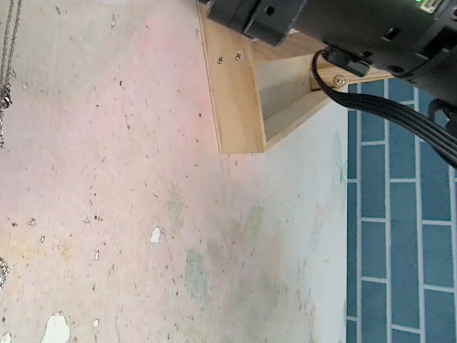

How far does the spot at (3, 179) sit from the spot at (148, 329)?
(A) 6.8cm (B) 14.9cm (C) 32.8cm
B
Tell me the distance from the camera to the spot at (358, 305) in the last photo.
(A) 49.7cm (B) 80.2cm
B
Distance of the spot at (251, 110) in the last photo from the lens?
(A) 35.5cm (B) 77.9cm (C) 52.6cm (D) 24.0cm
A
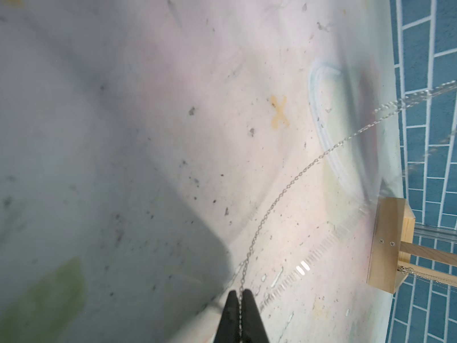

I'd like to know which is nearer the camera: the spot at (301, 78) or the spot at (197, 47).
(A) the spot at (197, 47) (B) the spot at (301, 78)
A
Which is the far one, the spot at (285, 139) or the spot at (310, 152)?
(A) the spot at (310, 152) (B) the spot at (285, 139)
A
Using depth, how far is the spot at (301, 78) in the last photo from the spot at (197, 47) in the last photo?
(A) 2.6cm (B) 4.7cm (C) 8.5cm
C
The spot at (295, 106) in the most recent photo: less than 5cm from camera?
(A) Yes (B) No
B
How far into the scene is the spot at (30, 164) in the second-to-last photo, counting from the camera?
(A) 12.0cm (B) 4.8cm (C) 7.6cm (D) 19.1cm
D
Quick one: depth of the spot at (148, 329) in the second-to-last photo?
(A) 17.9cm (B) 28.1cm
B
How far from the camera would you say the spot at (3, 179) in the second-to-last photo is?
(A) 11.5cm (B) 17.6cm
B
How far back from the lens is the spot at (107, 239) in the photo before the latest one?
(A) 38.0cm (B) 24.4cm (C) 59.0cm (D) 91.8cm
B
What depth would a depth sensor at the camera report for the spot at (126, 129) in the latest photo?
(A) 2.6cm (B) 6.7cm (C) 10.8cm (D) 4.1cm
B
